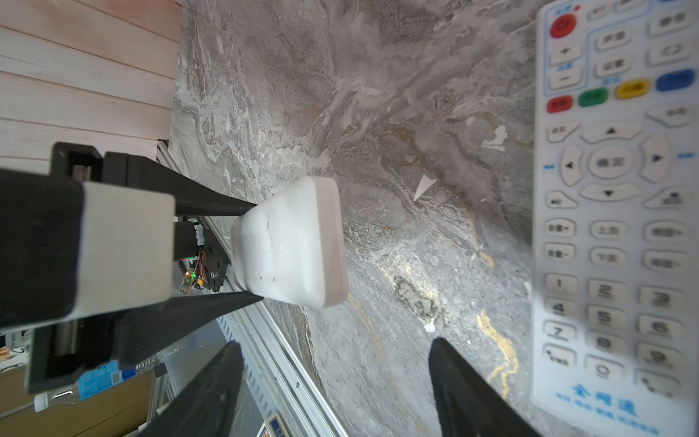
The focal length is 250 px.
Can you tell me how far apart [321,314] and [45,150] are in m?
0.647

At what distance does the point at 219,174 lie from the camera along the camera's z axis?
15.09 inches

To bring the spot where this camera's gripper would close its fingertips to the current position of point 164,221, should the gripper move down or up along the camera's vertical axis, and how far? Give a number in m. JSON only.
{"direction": "up", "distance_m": 0.048}

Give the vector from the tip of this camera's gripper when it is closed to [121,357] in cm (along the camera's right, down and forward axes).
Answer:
(-9.6, 1.0, 1.7)

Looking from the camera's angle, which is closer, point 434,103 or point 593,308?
point 593,308

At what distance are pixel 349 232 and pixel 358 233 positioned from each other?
1.0 centimetres

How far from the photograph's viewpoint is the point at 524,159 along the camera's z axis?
0.134m

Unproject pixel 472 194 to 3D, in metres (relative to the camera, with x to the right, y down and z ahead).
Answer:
(0.086, -0.012, 0.152)

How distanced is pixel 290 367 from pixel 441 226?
0.241 metres

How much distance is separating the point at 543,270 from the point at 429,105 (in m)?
0.112

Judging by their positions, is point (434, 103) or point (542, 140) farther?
point (434, 103)

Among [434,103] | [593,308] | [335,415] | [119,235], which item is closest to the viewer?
[119,235]

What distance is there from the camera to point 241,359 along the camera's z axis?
0.093 meters

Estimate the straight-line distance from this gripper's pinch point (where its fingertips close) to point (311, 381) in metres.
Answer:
0.212

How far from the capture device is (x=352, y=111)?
20.8cm

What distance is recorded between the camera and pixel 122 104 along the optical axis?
0.525 m

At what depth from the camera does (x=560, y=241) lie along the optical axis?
0.112 metres

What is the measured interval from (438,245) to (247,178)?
25.8 centimetres

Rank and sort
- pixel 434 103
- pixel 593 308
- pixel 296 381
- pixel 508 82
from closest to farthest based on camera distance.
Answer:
pixel 593 308, pixel 508 82, pixel 434 103, pixel 296 381

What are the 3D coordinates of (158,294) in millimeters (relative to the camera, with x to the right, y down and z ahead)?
(-50, 21, 70)

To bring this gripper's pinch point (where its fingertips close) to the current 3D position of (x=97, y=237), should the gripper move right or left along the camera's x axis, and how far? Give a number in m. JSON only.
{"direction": "left", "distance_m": 0.056}

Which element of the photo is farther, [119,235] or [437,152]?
[437,152]

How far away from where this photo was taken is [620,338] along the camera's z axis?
9.9cm

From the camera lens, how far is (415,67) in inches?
6.70

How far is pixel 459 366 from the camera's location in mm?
76

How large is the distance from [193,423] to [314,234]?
6.4 centimetres

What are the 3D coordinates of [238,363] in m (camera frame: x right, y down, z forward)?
(-0.034, 0.050, 0.088)
